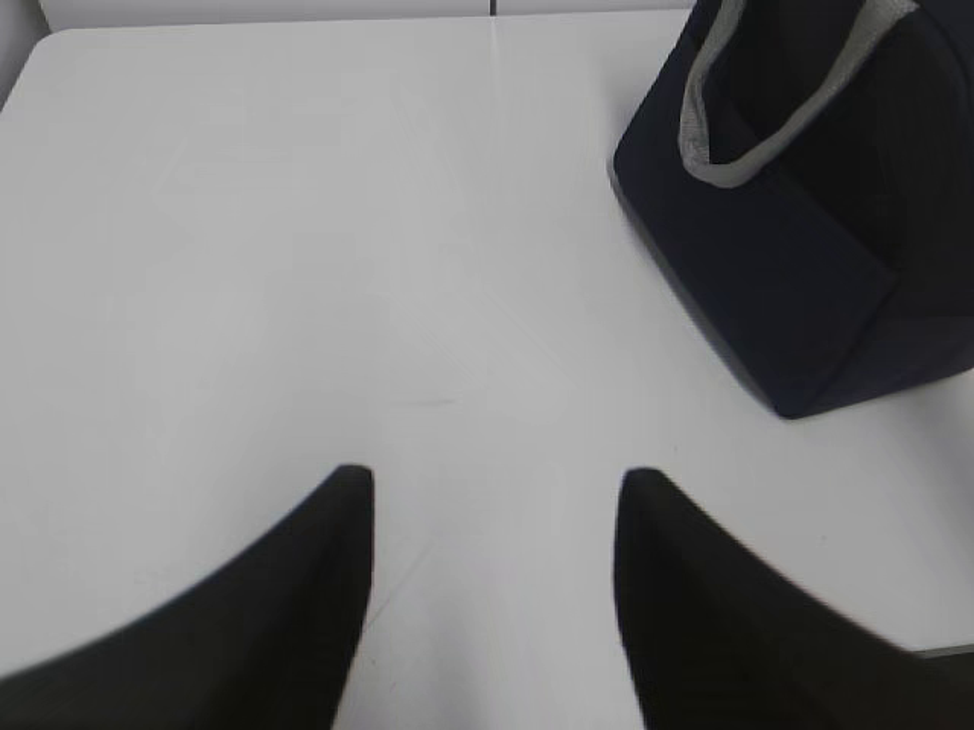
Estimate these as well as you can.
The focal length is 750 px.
**From the tips of the fingers, how far is it to the pale grey strap, in cm?**
Approximately 29.3 centimeters.

